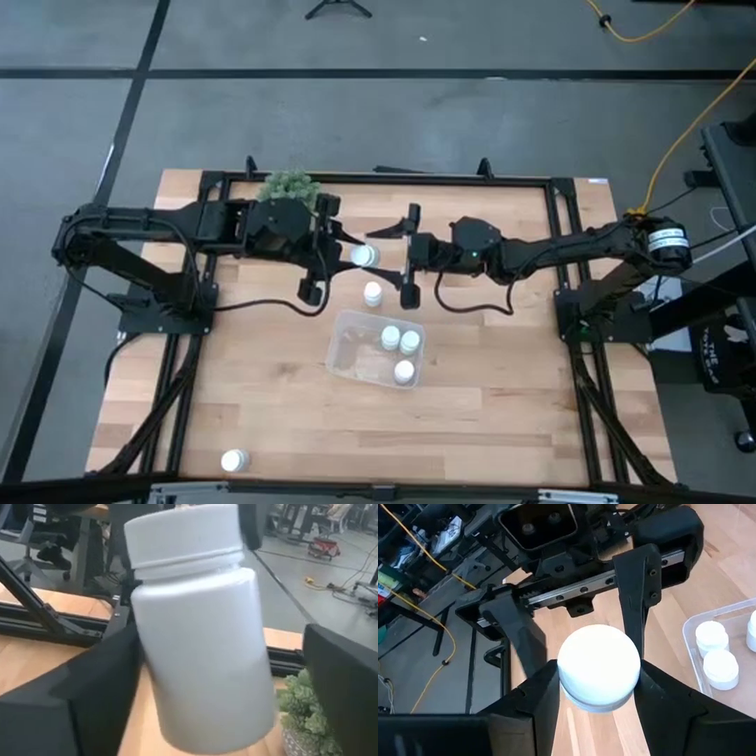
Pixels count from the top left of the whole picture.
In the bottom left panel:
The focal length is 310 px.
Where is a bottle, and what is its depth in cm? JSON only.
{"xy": [197, 631], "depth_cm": 8.8}
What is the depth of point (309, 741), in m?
0.351
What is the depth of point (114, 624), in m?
0.540
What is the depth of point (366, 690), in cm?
7.5
